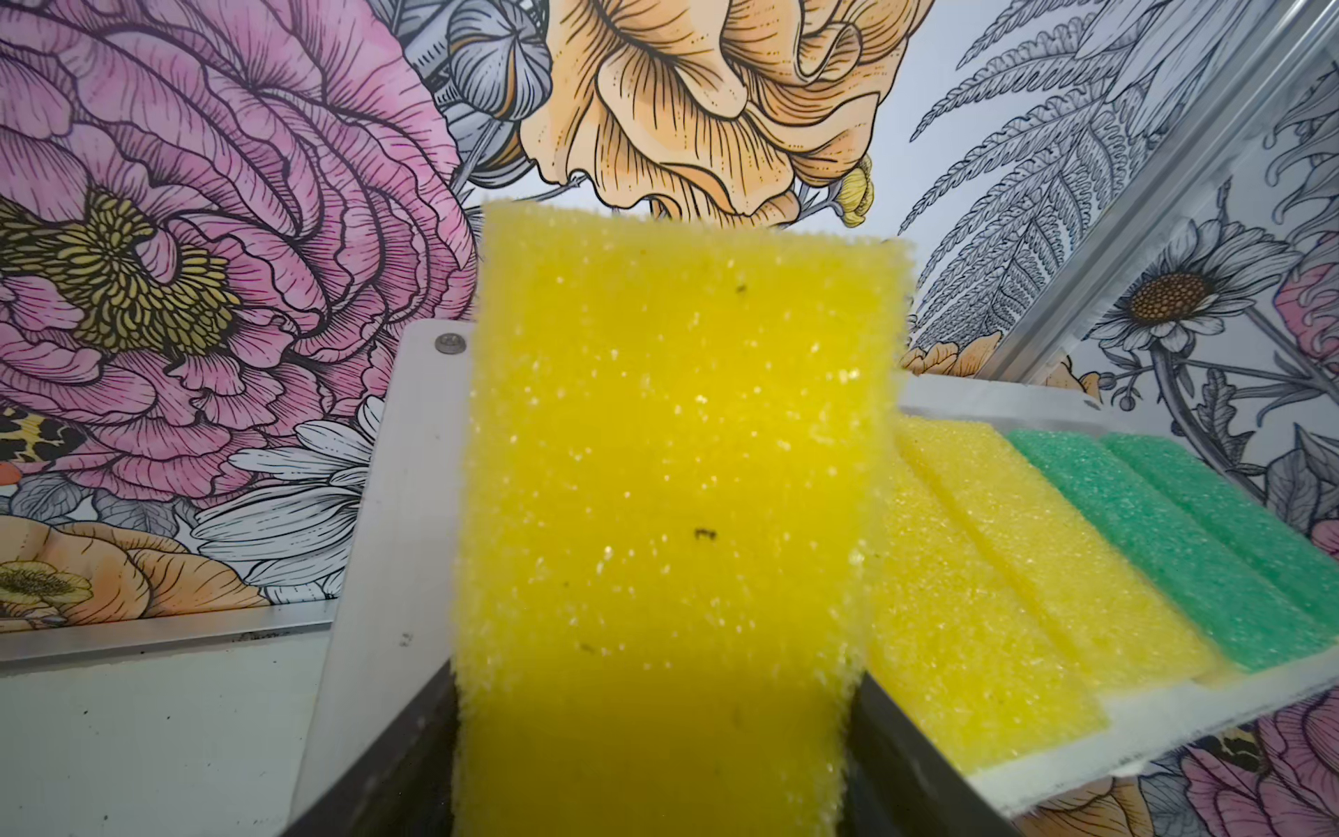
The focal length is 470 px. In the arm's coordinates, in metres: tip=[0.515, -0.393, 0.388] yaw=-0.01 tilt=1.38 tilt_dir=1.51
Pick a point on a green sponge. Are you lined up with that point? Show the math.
Green sponge: at (1169, 556)
Spot straight below the gripper: (643, 693)
Offset right in the picture: about 0.246 m
Offset up in the picture: about 0.083 m
Picture right, in the arm's axes = (cos(yaw), sin(yaw)) = (cos(-0.01), sin(-0.01)) = (1.000, -0.010)
Picture up, in the arm's axes = (-sin(yaw), cos(yaw)) = (0.010, 1.000)
Move = offset right * picture right + offset up * picture up = 0.246 * (1.000, -0.010) + 0.083 * (0.010, 1.000) = (0.247, 0.081) m
Goal = tip + move = (0.515, -0.393) + (0.247, 0.081) = (0.762, -0.312) m
Distance to move = sqrt(0.247^2 + 0.081^2) = 0.260 m
Lined up (within 0.02 m)? 0.260 >= 0.02, so no
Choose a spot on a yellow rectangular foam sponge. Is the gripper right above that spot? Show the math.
Yellow rectangular foam sponge: at (1132, 643)
Spot straight below the gripper: (643, 693)
Offset right in the picture: about 0.179 m
Offset up in the picture: about 0.037 m
Picture right, in the arm's axes = (cos(yaw), sin(yaw)) = (cos(-0.01), sin(-0.01)) = (1.000, -0.010)
Picture up, in the arm's axes = (-sin(yaw), cos(yaw)) = (0.010, 1.000)
Move = offset right * picture right + offset up * picture up = 0.179 * (1.000, -0.010) + 0.037 * (0.010, 1.000) = (0.179, 0.035) m
Goal = tip + move = (0.515, -0.393) + (0.179, 0.035) = (0.694, -0.358) m
Distance to move = sqrt(0.179^2 + 0.035^2) = 0.182 m
Lined up (within 0.02 m)? 0.182 >= 0.02, so no
